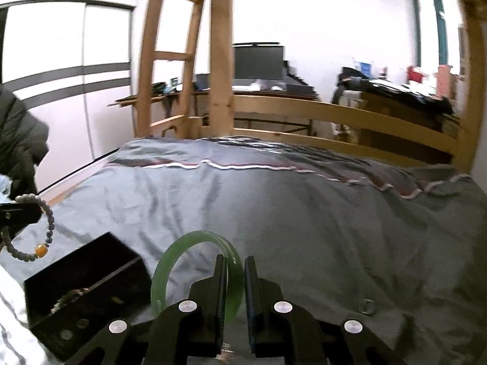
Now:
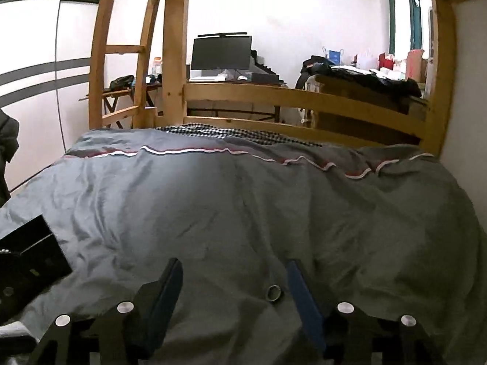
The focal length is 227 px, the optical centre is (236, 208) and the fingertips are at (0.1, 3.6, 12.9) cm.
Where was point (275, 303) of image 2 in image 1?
[371, 315]
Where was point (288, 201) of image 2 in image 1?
[361, 221]
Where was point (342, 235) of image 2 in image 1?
[406, 252]
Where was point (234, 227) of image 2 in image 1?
[320, 247]
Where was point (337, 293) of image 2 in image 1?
[411, 304]
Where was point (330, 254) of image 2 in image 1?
[402, 270]
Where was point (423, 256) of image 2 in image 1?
[471, 270]
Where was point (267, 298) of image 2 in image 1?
[362, 311]
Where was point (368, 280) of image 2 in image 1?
[432, 292]
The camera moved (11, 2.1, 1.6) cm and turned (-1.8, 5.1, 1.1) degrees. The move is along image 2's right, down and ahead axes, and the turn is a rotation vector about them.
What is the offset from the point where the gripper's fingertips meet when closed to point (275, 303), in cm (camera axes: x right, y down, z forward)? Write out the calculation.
In image 1: (371, 315)
Lens distortion: too large to triangulate
Depth by eye ≈ 24.0 cm
Right of the camera ≈ 4.4 cm
Down from the camera ≈ 10.8 cm
From the fingertips = (right, down, depth) - fingertips = (4.4, 10.8, 24.0) - (0.1, 3.6, 12.9) = (4.3, 7.2, 11.1) cm
Between the fingers? no
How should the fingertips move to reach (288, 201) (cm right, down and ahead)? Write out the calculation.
In image 1: (361, 221)
Lens distortion: too large to triangulate
Depth by eye ≈ 37.6 cm
Right of the camera ≈ 8.8 cm
Down from the camera ≈ -1.3 cm
From the fingertips = (right, down, depth) - fingertips = (8.8, -1.3, 37.6) - (0.1, 3.6, 12.9) = (8.7, -4.9, 24.7) cm
Between the fingers? no
